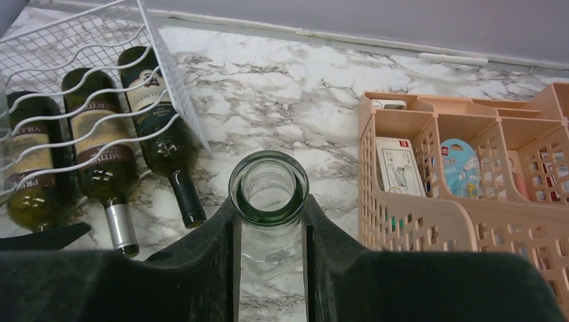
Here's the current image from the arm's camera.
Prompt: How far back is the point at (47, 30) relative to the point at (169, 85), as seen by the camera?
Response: The point at (47, 30) sits deeper in the scene than the point at (169, 85), by 24.2 centimeters.

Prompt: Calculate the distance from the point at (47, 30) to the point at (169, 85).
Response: Going straight from the point at (47, 30) to the point at (169, 85) covers 45.4 centimeters.

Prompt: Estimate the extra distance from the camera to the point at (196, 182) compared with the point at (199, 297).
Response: Seen from the camera, the point at (196, 182) lies further off than the point at (199, 297) by about 37.4 centimeters.

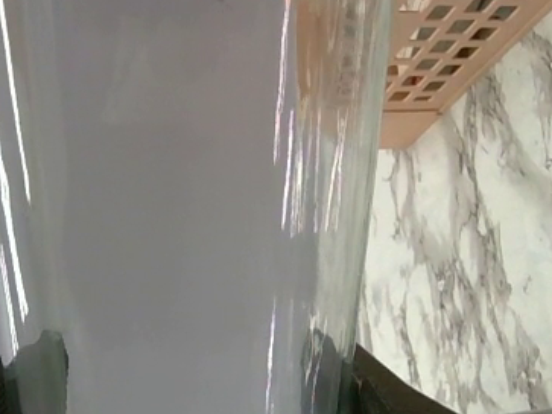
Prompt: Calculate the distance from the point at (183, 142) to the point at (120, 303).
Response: Going straight from the point at (183, 142) to the point at (120, 303) covers 2.3 centimeters.

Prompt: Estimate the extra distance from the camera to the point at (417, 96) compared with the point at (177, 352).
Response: Seen from the camera, the point at (417, 96) lies further off than the point at (177, 352) by about 40.5 centimeters.

